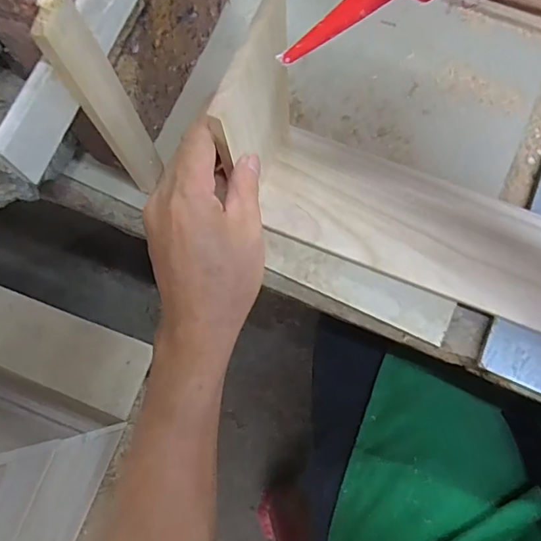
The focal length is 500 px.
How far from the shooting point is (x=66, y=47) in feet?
0.772

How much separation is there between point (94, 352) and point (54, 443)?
0.225 meters

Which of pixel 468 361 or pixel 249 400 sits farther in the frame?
pixel 249 400

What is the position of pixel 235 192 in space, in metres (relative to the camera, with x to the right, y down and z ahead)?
(-0.021, -0.046, 0.289)

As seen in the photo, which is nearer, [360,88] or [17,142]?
[17,142]

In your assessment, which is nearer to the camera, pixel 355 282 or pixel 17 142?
pixel 17 142

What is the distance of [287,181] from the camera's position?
1.296ft

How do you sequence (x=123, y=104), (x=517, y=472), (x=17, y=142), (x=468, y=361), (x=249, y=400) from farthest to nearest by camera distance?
(x=249, y=400)
(x=517, y=472)
(x=468, y=361)
(x=123, y=104)
(x=17, y=142)

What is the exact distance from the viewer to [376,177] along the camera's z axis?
400 millimetres

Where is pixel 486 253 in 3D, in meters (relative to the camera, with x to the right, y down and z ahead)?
(0.166, -0.013, 0.379)

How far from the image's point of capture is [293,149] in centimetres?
40.2

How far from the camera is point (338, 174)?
1.313ft

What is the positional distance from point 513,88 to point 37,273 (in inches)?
38.70

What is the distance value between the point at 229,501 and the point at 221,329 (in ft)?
2.677

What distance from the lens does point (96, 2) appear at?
10.33 inches

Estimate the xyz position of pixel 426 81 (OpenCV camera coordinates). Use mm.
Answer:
(137, -165, 426)

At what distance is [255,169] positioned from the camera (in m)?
0.306

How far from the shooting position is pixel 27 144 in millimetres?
249

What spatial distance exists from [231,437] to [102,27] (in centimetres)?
86.8

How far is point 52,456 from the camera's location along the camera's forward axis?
418 millimetres

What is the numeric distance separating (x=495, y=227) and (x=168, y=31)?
0.293 metres

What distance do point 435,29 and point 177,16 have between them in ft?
0.752

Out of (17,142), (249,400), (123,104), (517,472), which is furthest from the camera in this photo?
(249,400)
